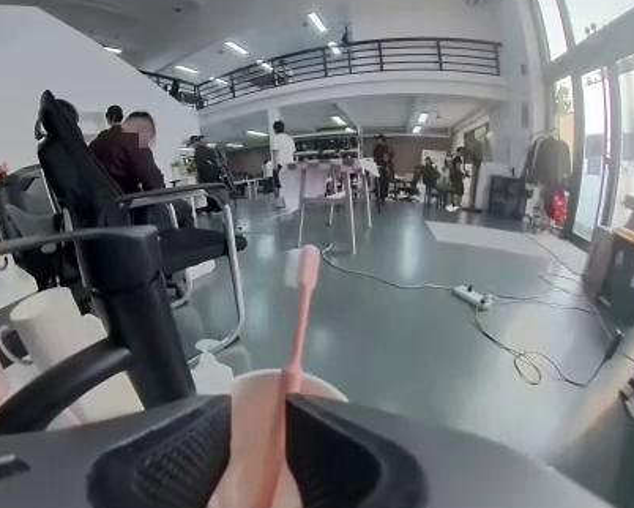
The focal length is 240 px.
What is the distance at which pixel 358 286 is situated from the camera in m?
1.481

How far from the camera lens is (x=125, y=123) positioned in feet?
3.267

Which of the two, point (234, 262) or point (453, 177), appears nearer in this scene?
point (234, 262)

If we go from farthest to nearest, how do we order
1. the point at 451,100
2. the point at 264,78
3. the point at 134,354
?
the point at 264,78
the point at 451,100
the point at 134,354

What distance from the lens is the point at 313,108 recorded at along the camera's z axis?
5.533 m

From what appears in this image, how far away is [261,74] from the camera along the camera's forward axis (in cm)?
527.3

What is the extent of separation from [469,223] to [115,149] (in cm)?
406.4

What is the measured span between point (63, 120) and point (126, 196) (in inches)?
10.19

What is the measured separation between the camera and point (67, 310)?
0.570ft

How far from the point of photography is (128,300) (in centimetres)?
8.9

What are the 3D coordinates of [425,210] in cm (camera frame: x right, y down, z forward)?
(192.8, -77.5, 424.0)

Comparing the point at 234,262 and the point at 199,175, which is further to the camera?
the point at 199,175

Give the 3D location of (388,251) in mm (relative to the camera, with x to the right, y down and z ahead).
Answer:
(621, -24, 2098)

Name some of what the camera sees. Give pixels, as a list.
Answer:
- pink toothbrush [294, 377]
- pink cup [328, 388]

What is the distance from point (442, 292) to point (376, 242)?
102.6 centimetres

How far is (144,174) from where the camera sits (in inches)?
36.92

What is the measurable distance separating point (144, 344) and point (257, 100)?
664.7 cm

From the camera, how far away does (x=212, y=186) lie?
68.8cm
